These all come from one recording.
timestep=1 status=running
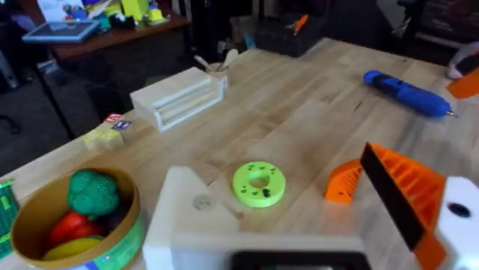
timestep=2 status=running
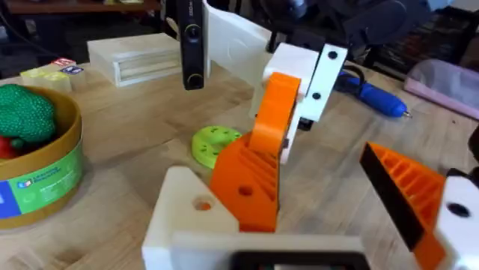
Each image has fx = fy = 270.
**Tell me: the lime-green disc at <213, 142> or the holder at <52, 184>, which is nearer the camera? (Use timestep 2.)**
the holder

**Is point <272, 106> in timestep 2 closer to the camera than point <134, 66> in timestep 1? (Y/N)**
Y

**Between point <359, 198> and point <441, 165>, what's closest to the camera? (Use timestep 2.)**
point <359, 198>

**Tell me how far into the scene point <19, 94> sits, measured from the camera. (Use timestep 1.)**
234.5 cm

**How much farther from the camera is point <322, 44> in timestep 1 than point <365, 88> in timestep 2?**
26.8 cm

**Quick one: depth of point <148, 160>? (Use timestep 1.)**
52.8 cm

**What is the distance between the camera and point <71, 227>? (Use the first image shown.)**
35.0 cm

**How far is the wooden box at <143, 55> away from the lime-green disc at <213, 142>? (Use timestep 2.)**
26.6 cm

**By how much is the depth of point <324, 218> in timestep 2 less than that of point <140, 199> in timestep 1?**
9.1 cm

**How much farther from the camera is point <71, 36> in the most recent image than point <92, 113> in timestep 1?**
36.7 cm

